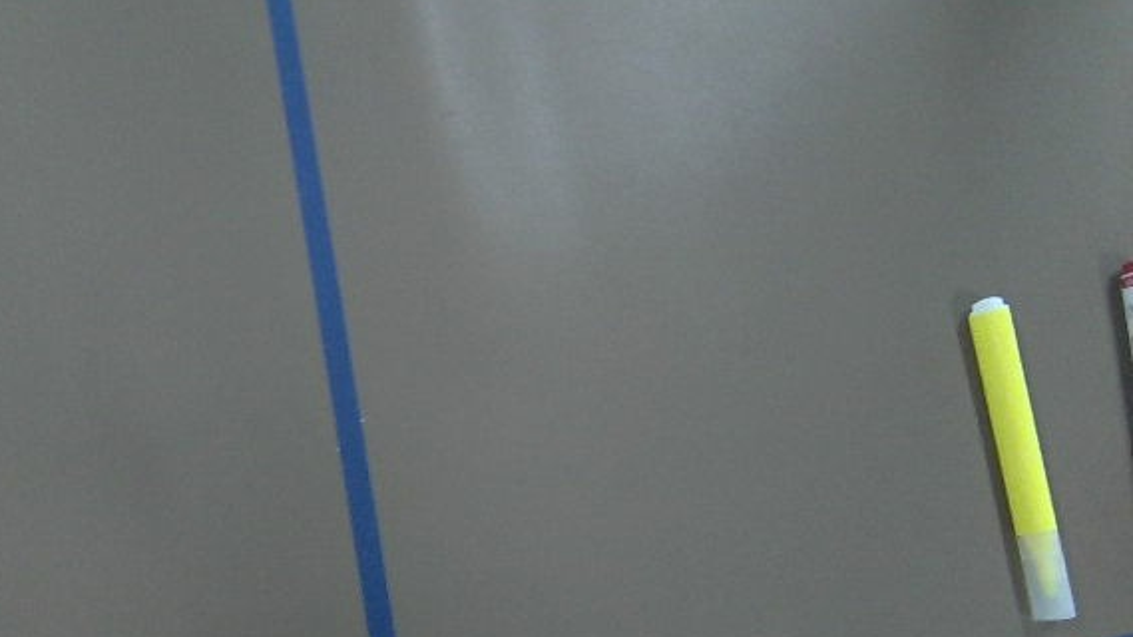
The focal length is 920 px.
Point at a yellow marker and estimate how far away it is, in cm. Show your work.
Position in the image: (1002, 375)
Opposite edges: (986, 300), (1055, 619)
Size in pixels = sqrt((1055 - 986)^2 + (619 - 300)^2) = 326 px
Real size: about 13.4 cm
Depth = focal length * real size / size in pixels = 920 * 13.4 / 326 = 37.8 cm
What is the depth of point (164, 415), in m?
0.352
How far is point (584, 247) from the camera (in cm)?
38.2
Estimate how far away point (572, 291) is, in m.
0.378
